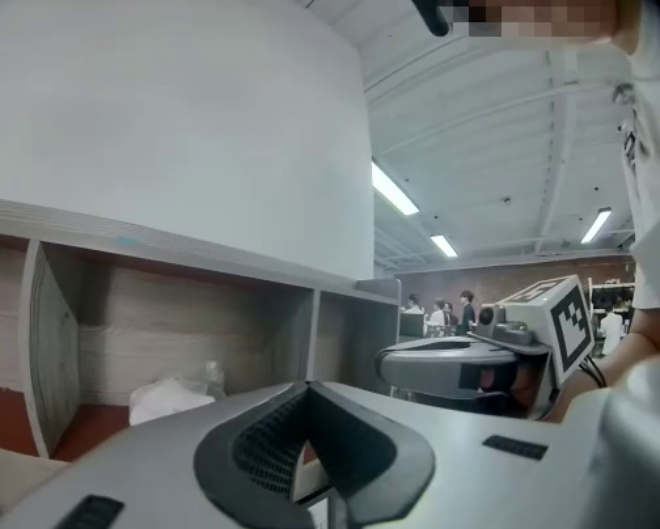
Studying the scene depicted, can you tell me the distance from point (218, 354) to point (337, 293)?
0.219m

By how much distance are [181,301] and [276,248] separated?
20.1cm

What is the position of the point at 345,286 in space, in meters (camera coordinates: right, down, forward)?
(0.039, 0.054, 0.498)

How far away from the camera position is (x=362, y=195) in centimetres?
62.8

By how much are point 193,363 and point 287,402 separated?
258mm

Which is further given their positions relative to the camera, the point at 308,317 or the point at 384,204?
the point at 384,204

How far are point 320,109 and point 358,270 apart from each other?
51.6cm

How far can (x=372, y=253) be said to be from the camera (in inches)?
24.76

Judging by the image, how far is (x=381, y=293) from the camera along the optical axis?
465 millimetres

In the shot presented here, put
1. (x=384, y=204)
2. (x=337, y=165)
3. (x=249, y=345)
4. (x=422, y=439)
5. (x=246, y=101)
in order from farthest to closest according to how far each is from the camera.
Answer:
(x=384, y=204)
(x=337, y=165)
(x=246, y=101)
(x=249, y=345)
(x=422, y=439)

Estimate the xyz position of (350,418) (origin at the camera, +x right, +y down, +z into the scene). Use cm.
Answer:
(1.0, 6.2, 6.7)

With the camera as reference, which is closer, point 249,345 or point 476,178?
point 249,345

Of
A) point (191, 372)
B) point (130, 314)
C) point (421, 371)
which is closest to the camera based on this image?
point (421, 371)

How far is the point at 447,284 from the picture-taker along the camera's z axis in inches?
177.08

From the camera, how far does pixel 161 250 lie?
137mm

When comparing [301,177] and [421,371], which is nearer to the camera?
[421,371]

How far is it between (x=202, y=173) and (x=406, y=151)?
219.2 cm

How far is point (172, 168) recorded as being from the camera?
0.249 meters

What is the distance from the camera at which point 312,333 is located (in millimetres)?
248

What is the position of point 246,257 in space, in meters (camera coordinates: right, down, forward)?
(-0.142, -0.014, 0.319)

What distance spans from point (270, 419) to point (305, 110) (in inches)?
26.28

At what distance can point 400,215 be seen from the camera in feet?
10.673

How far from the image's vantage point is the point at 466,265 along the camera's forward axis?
4.317 metres
